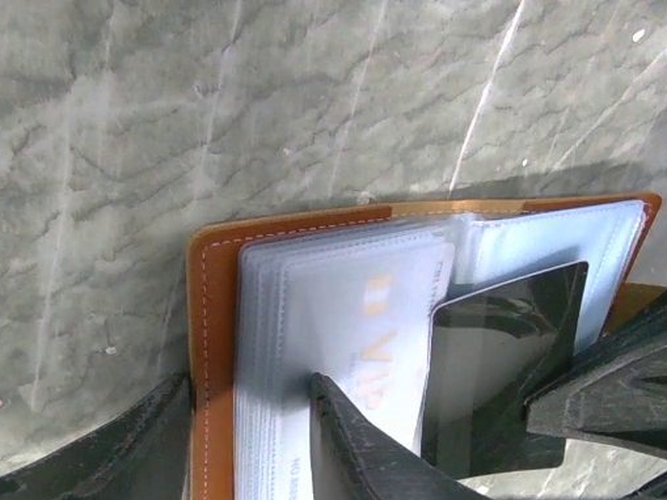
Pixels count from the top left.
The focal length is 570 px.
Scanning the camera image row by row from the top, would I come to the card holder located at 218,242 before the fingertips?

Yes.

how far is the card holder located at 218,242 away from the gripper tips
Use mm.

Around 39 millimeters, I'd say.

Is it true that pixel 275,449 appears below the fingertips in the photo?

Yes.

